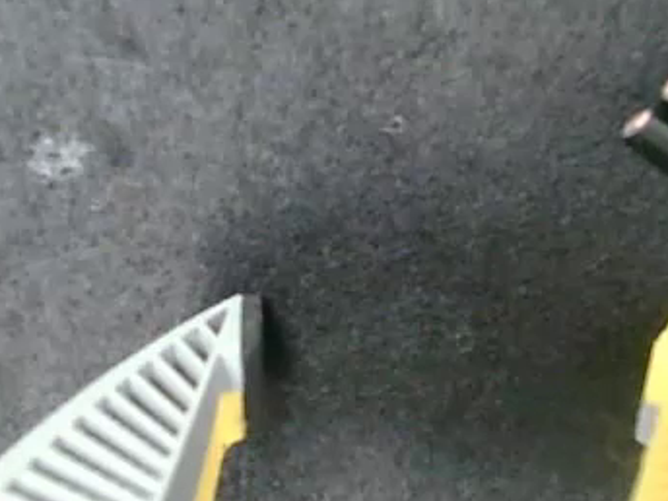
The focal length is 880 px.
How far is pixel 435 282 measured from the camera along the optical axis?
0.377 ft

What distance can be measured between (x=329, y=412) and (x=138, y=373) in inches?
1.20

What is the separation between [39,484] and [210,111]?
47 millimetres

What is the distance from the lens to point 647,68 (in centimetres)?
10.7

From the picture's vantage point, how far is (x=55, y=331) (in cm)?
11.7

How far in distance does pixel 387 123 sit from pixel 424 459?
0.152ft

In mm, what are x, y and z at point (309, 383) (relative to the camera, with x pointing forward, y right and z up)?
(119, -3, -18)

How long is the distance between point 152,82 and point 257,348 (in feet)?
0.119

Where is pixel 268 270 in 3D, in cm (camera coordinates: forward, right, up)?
(11.5, -0.8, -0.3)

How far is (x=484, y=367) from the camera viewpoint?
0.119m

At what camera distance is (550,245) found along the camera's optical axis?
0.372 feet

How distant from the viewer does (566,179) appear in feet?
0.364

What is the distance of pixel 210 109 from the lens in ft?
0.354

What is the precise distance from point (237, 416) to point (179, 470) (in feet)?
0.052

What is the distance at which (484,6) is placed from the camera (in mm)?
104

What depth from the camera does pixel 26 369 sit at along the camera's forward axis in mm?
119

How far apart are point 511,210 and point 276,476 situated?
0.159 feet

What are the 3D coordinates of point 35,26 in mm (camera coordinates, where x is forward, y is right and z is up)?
(105, -36, 27)
